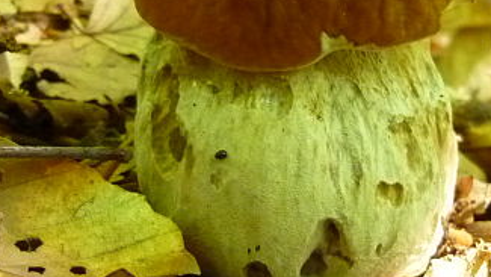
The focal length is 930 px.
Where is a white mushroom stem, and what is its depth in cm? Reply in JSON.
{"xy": [299, 168], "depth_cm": 20.3}
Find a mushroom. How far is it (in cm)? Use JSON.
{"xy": [299, 49], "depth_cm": 19.4}
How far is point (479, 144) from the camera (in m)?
0.301
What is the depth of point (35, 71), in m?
0.268
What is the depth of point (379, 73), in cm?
21.9
